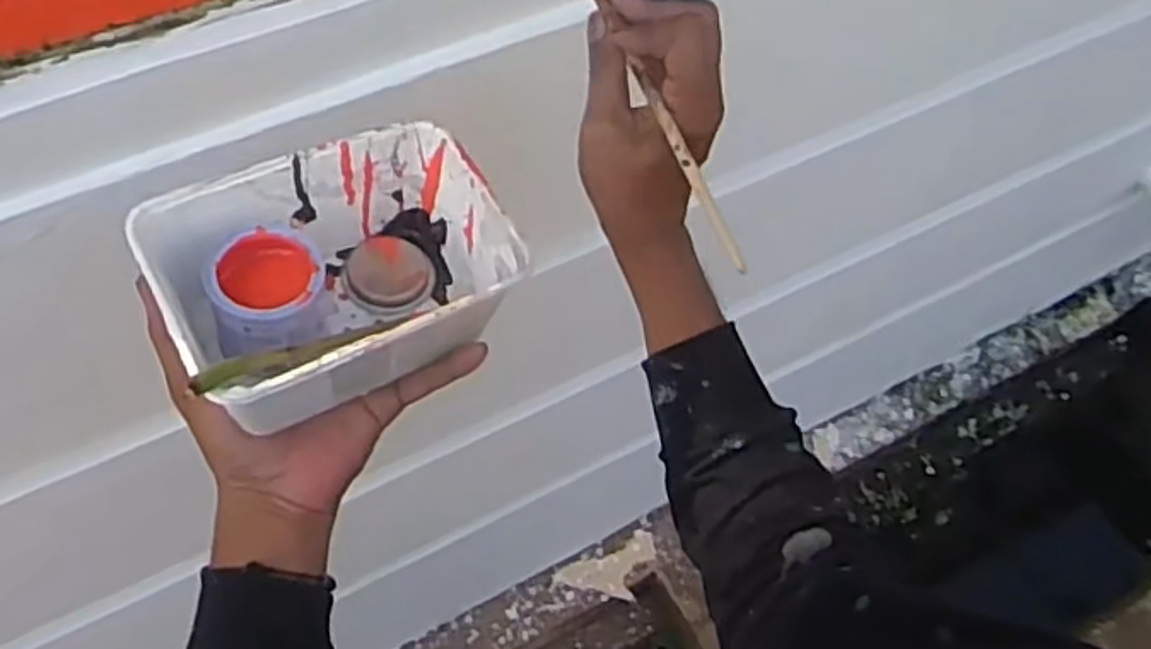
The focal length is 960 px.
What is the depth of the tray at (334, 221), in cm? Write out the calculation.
Edges: (170, 337), (493, 192)
True size ≈ 18.2 cm
Apparent size = sqrt((493 - 170)^2 + (337 - 192)^2) = 354 px
Distance = focal length * true size / apparent size = 960 * 18.2 / 354 = 49.4 cm
